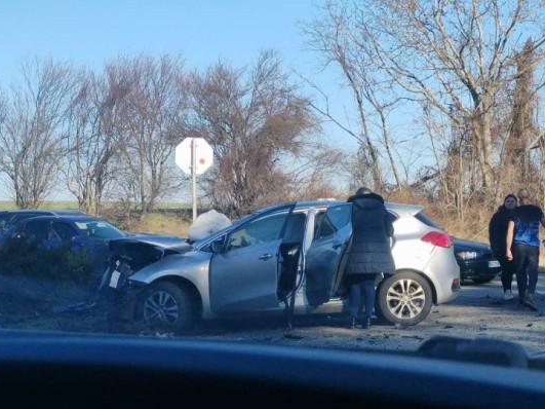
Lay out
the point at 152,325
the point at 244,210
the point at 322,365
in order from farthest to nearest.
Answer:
the point at 244,210 → the point at 152,325 → the point at 322,365

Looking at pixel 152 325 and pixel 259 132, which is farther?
pixel 259 132

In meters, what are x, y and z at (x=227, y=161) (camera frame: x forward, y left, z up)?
(28.66, 1.51, 1.43)

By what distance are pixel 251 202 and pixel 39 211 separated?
869 cm

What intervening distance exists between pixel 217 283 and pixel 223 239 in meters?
0.55

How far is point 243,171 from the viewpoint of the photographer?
28.5 m

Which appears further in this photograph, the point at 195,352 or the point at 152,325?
the point at 152,325

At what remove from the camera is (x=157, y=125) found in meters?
31.8

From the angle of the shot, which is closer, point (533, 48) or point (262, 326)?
point (262, 326)

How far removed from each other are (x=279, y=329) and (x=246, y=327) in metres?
0.49

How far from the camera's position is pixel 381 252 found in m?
10.1

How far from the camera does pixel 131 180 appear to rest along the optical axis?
31.2 m

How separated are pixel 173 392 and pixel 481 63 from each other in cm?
2836

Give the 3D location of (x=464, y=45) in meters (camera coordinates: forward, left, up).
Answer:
(28.73, -6.41, 5.30)

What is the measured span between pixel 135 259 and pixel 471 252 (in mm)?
7782

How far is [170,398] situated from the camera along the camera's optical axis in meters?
1.98

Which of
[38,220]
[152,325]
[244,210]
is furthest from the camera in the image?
[244,210]

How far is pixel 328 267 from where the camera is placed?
10.2 m

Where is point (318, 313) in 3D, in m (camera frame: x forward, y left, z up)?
(10.44, -0.56, -1.33)

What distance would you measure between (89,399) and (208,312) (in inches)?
326

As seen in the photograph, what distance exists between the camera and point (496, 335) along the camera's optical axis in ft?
32.5

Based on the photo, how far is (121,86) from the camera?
106 ft

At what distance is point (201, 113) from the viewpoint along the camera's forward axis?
30.9m
